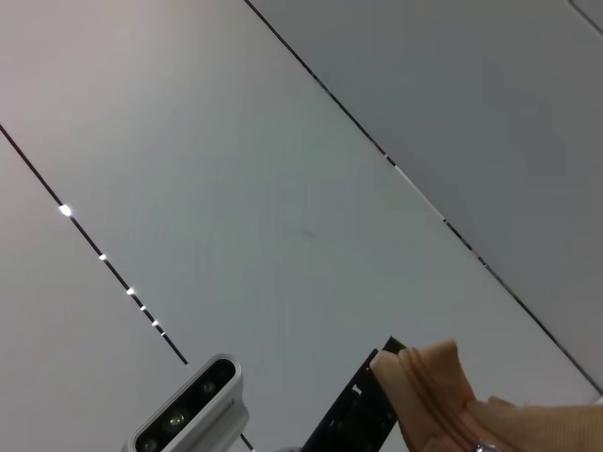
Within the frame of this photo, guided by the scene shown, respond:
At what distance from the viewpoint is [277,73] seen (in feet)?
2.894

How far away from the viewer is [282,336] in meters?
0.784

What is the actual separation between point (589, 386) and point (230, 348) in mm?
513

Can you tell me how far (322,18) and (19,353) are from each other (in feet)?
1.968

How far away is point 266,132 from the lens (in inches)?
33.71

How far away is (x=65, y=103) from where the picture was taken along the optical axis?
32.51 inches

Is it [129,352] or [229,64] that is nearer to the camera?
[129,352]

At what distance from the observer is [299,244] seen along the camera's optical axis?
820 millimetres

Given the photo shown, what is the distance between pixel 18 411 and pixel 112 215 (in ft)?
0.898

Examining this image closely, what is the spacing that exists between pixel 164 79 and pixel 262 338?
0.410m

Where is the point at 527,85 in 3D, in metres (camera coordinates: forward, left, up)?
(0.625, -0.238, 0.154)

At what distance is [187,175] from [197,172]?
0.014 meters

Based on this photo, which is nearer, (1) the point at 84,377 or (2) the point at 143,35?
(1) the point at 84,377

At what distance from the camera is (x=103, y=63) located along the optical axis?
2.782 feet

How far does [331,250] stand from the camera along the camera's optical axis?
32.41 inches

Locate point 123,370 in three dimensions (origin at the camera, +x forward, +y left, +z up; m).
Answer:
(0.747, 0.239, -0.186)

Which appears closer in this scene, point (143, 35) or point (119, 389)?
point (119, 389)

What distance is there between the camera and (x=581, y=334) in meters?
0.791

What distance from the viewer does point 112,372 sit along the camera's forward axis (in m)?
0.745

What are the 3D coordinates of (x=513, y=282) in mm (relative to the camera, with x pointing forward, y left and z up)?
(829, -296, -80)

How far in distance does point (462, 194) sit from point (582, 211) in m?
0.167
